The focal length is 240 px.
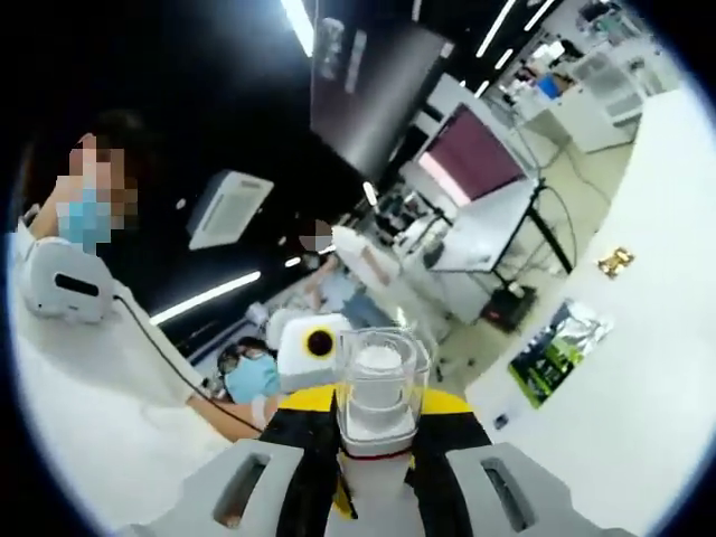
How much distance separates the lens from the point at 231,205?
83.39 inches

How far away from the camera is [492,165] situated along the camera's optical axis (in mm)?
452

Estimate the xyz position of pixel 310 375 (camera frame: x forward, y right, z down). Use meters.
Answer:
(0.177, -0.051, 0.077)

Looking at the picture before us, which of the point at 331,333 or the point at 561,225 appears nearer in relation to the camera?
the point at 331,333

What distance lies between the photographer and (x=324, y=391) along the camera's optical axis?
0.307 feet

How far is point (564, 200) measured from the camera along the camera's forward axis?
5.270 ft

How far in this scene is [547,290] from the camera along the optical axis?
4.094ft

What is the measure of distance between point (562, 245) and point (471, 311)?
90.2 centimetres

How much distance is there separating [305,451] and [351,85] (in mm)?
663

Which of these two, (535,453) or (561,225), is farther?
(561,225)

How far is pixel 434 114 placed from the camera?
0.517 meters

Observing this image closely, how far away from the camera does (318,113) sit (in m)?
0.643

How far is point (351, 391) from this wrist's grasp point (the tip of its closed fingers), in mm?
54

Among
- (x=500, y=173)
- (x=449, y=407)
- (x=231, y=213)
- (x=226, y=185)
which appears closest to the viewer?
(x=449, y=407)

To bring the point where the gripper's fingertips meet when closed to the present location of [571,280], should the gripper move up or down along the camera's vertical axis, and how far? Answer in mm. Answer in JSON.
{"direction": "up", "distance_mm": 56}

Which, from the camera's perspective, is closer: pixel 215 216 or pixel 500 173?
pixel 500 173

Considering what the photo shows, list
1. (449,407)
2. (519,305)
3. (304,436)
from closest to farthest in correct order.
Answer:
(304,436) < (449,407) < (519,305)

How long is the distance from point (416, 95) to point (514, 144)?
10.403ft

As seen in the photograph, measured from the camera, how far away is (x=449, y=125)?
455 mm

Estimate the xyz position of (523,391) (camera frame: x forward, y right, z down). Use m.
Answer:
(0.264, 0.215, 0.159)

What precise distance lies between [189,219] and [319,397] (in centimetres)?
270.2

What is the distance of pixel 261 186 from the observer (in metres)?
2.345

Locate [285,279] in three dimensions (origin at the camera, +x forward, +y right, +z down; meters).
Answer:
(4.025, -1.552, -0.022)

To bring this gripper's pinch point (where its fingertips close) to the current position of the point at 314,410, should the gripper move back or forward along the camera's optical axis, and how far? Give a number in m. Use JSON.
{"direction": "back", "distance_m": 0.050}

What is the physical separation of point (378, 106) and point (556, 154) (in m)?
3.236

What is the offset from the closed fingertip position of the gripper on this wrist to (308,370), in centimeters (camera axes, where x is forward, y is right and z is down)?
(4.8, -6.3, 1.7)

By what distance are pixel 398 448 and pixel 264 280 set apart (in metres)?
4.310
